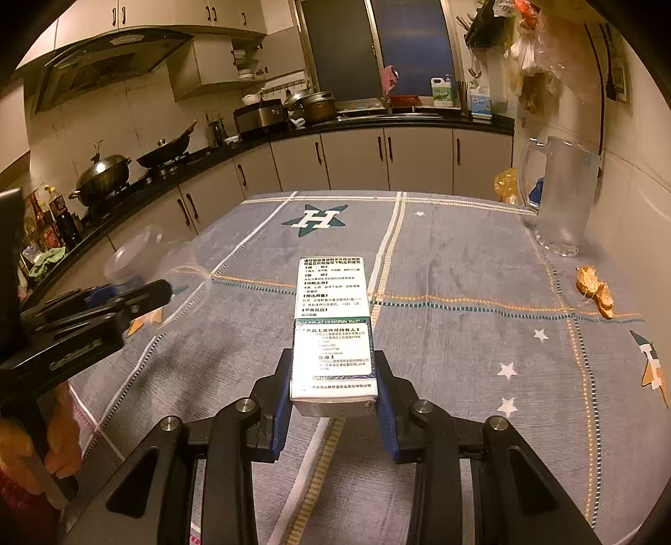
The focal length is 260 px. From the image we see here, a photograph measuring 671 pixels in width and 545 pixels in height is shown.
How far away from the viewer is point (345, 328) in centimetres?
11.0

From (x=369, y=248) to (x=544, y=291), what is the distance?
0.212 m

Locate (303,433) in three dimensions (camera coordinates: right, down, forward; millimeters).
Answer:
(-18, 95, 151)

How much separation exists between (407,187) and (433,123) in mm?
405

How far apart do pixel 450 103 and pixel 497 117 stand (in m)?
0.383

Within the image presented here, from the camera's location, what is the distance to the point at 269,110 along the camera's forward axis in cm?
128.0

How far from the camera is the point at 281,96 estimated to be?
1614 millimetres

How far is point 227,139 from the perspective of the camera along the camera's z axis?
144.8cm

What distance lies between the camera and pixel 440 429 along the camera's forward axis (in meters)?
0.063

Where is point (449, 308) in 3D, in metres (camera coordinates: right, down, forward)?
(0.106, 0.017, 0.212)

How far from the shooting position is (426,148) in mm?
1132

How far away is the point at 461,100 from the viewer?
1.167 m

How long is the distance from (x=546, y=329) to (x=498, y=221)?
0.206m

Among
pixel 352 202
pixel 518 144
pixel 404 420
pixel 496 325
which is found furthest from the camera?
pixel 518 144

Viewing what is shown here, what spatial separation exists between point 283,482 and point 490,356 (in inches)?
6.80

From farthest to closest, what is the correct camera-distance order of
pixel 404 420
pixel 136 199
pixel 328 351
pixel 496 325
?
pixel 136 199 → pixel 496 325 → pixel 328 351 → pixel 404 420

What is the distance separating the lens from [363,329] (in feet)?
0.357

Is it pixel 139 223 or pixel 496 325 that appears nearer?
pixel 496 325

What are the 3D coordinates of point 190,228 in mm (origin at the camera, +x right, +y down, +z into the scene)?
(-638, -279, 1021)

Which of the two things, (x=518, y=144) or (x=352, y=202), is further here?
(x=518, y=144)

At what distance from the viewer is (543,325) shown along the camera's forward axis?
17.3 cm

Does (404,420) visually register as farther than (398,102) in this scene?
No

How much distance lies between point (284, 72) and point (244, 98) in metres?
0.521
